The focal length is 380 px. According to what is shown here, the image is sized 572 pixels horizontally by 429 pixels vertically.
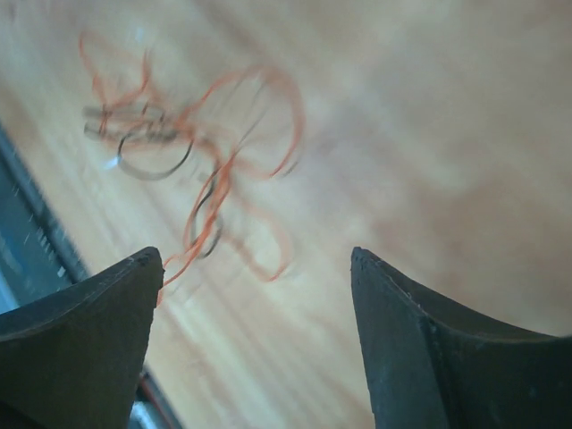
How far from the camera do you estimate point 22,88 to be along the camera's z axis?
379 mm

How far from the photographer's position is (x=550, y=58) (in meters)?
0.164

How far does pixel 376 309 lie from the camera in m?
0.110

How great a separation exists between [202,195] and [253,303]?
0.278 ft

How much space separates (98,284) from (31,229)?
384mm

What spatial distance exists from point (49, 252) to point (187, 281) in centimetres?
20.3

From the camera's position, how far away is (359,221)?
217mm

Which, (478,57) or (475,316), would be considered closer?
(475,316)

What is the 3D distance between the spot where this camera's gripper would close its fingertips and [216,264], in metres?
0.136

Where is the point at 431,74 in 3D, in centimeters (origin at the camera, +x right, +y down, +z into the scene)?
(7.0, -6.8, 18.8)

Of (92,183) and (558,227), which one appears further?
(92,183)

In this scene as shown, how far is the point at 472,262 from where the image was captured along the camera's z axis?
192mm

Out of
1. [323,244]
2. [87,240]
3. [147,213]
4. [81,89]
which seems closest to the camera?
[323,244]

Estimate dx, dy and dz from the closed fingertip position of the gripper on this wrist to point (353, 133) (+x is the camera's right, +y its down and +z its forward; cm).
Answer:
(5.0, -6.1, 6.3)

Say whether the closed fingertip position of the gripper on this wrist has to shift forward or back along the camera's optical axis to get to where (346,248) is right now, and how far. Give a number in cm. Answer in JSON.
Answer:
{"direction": "forward", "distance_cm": 7.5}

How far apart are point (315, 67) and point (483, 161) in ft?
0.330

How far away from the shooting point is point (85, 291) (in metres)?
0.096

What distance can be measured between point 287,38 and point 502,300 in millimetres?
180

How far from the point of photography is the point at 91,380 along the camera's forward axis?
9.0cm

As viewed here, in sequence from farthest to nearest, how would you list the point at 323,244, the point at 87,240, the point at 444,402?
the point at 87,240 → the point at 323,244 → the point at 444,402

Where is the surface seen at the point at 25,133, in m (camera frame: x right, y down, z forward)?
(-0.276, -0.086, 0.390)

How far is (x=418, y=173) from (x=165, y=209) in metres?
0.190

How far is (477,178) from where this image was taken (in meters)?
0.185

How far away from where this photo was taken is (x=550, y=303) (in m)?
0.178

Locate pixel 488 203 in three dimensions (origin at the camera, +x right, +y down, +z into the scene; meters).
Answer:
(0.095, -0.005, 0.184)

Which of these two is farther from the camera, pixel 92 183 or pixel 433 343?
pixel 92 183

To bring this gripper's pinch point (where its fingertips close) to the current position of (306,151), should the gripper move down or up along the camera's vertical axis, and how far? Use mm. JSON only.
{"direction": "up", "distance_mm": 54}
